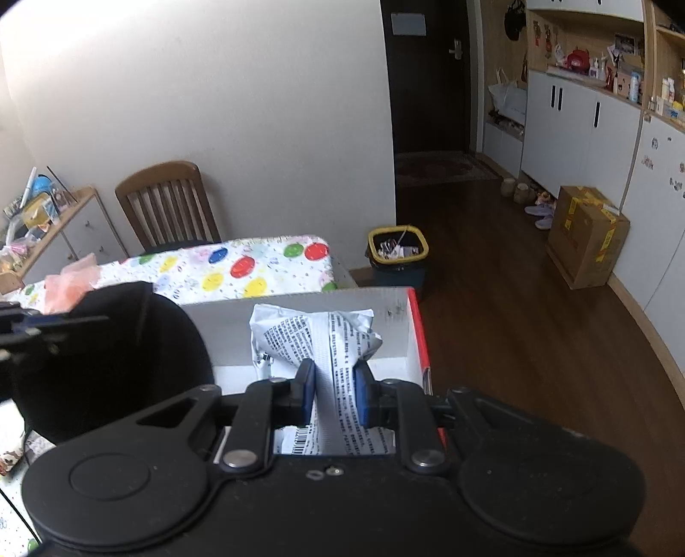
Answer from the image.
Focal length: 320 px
At what distance from the camera does the surface at [77, 298] appear?
1) 43.8 cm 2) 83.5 cm 3) 159.4 cm
1
How far off is the surface at [419, 137] from whoever took this picture?
1) 251.7 cm 2) 467.1 cm
1
Which of the surface at [598, 327] and the surface at [435, 48] is at the greater distance from the camera?
1) the surface at [435, 48] 2) the surface at [598, 327]
1
How much distance separates the camera from the surface at [581, 339]?
1) 109.1 cm 2) 979.6 cm 3) 226.8 cm 4) 471.4 cm
1
how far away is the surface at [91, 212] from the camera in this shot
1) 58.0 cm 2) 103.1 cm
2
